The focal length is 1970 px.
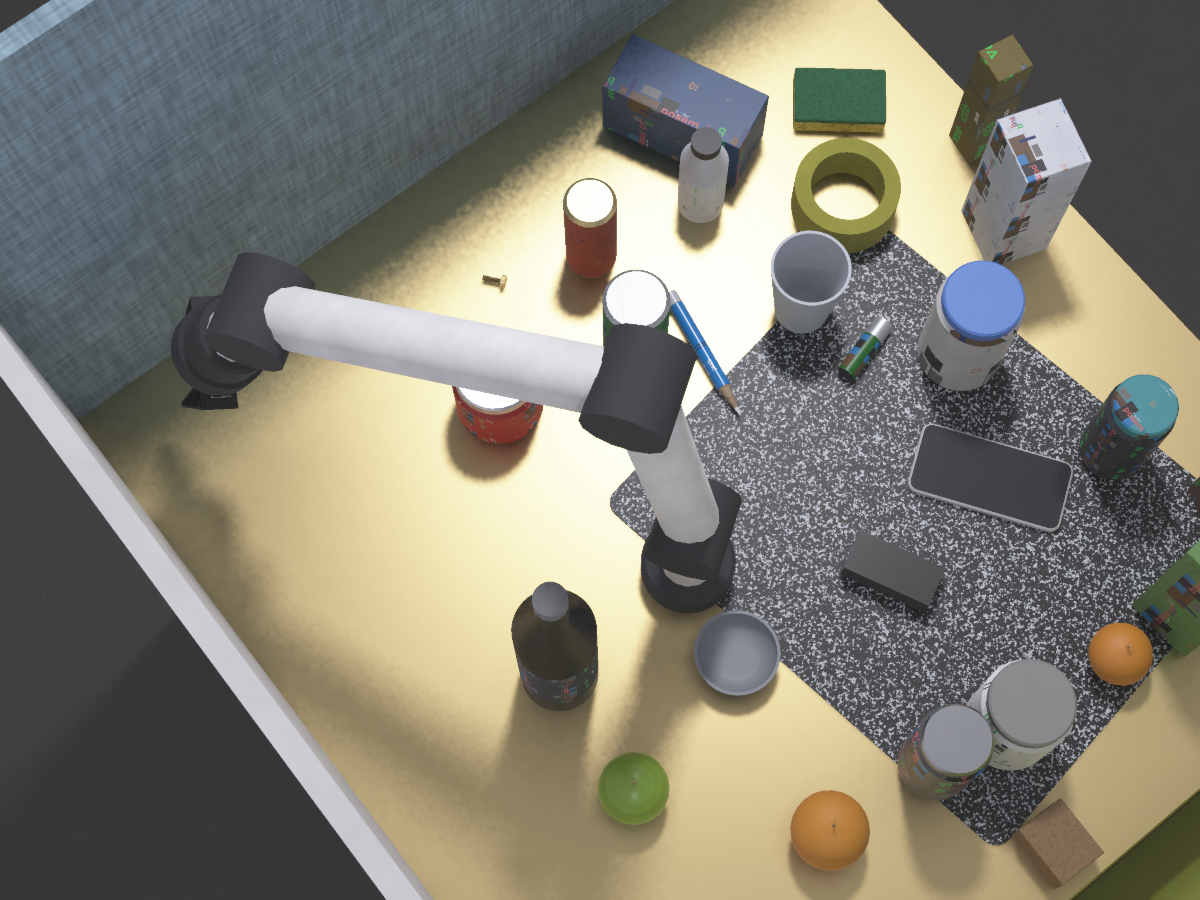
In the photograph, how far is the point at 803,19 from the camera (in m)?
2.139

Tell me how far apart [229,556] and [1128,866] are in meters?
1.190

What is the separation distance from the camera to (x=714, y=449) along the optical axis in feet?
6.515

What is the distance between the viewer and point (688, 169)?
1969mm

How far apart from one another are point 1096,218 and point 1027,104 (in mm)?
205

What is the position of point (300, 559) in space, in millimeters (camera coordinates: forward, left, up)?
(1955, 297, -109)

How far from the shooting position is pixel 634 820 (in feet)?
6.007

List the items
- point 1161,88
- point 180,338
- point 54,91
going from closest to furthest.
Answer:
point 54,91 → point 180,338 → point 1161,88

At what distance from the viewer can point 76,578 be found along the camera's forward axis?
271.8cm

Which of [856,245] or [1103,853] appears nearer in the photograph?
[1103,853]

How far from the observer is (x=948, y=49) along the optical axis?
296.3 cm

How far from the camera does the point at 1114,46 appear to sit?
9.719 feet

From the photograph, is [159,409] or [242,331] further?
[159,409]

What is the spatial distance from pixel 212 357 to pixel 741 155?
61.6 centimetres

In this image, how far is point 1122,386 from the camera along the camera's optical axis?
1855mm

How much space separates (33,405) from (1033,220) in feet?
3.255

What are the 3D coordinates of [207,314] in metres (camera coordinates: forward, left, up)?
(1.711, 0.341, 0.118)
